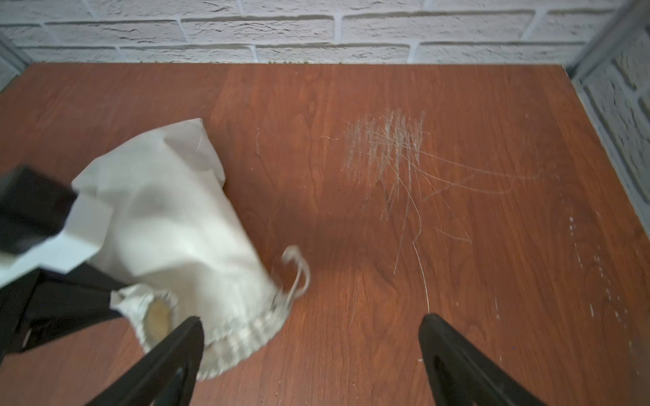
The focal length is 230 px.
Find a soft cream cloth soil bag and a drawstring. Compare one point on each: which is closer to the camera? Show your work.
Soft cream cloth soil bag: pixel (177, 247), depth ≈ 23.1 cm
Drawstring: pixel (292, 255), depth ≈ 29.1 cm
Comparison: 23.1 < 29.1
Closer: soft cream cloth soil bag
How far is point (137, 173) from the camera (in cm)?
24.6
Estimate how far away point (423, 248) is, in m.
0.281
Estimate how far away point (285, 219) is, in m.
0.314
